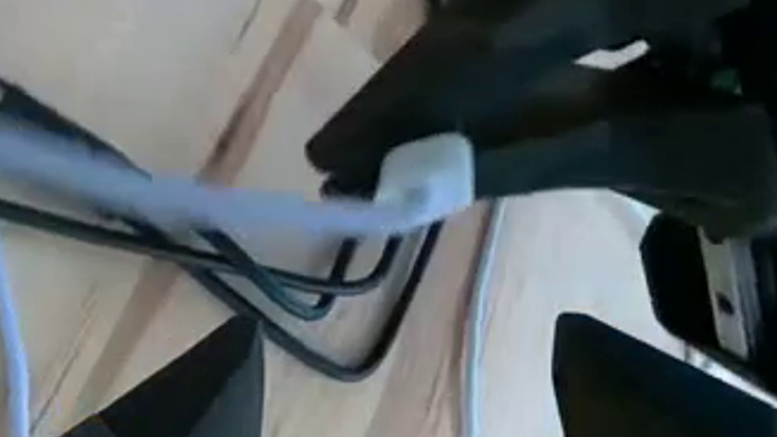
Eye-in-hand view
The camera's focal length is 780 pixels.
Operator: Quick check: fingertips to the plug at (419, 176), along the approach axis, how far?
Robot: Around 25 millimeters to go.
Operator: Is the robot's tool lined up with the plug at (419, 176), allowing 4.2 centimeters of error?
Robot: Yes
